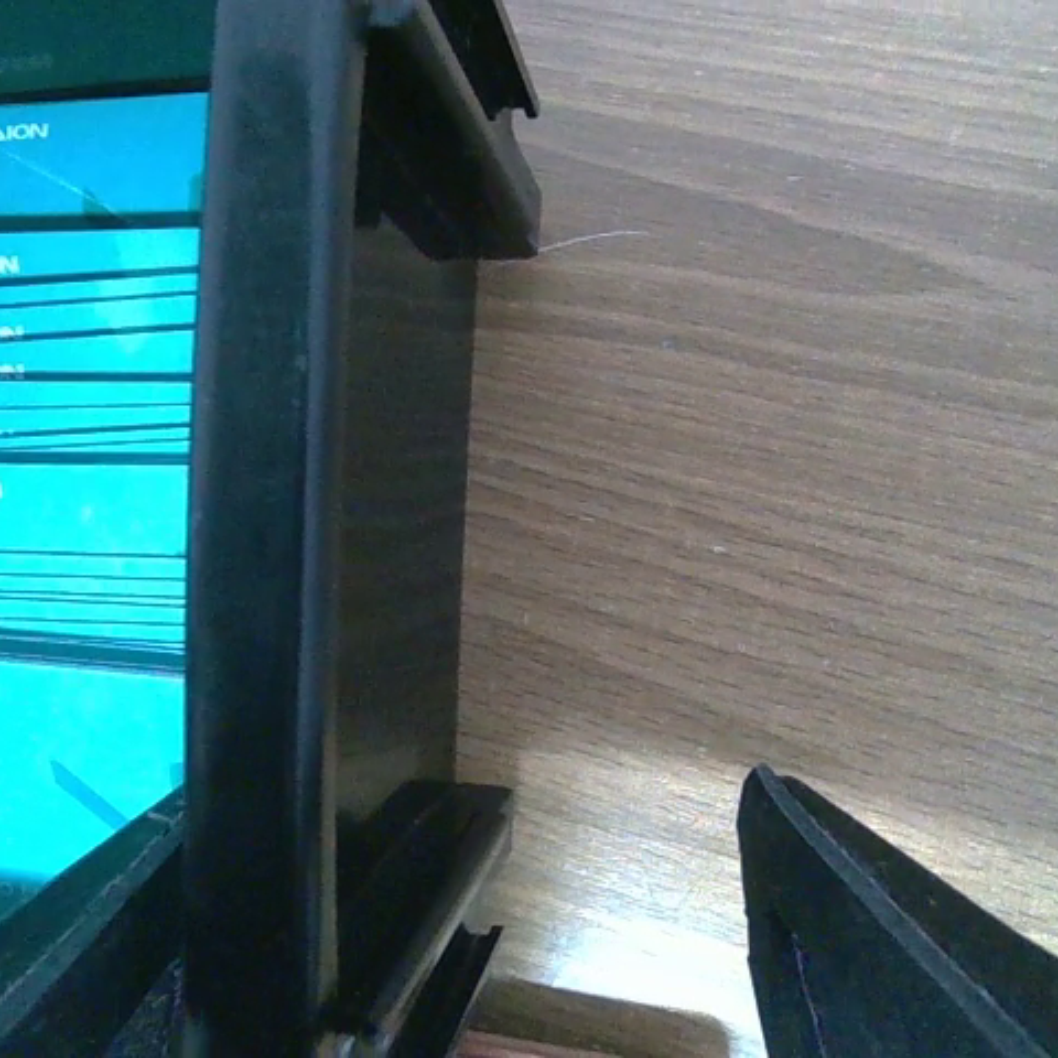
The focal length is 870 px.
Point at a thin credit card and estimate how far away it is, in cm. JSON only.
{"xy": [98, 164], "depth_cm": 13.5}
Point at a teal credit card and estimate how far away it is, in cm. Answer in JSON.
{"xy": [25, 761], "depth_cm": 13.0}
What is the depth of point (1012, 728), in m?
0.118
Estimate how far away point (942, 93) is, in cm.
11.9
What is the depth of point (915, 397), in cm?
12.1
